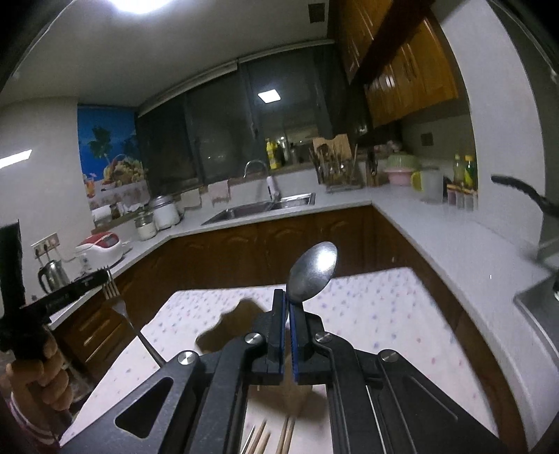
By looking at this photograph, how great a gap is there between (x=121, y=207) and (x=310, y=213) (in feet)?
5.439

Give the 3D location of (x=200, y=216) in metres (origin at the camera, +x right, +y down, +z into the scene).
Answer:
(-0.756, -0.213, 1.837)

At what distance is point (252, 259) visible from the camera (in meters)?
1.408

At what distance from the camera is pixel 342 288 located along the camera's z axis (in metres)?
0.539

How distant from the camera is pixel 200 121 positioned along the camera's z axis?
1.815 m

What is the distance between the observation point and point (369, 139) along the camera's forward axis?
5.334 ft

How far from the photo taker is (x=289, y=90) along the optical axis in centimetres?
160.5

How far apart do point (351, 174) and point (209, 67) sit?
172.7 centimetres

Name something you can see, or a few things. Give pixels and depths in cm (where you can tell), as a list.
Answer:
- wooden holder (227, 330): 30.0 cm
- spoon (313, 271): 10.8 cm
- fork (116, 304)
- dotted tablecloth (377, 314): 41.3 cm

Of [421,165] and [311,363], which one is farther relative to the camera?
[421,165]

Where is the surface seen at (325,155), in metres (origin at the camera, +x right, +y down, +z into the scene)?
(0.295, -0.601, 1.434)

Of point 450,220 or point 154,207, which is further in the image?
point 154,207

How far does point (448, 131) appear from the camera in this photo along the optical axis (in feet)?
2.838

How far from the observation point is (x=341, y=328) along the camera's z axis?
0.407 m

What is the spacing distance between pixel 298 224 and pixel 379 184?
74.6 centimetres

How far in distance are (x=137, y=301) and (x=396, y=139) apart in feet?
7.674

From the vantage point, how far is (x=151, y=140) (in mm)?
1909

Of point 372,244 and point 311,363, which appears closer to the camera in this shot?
point 311,363
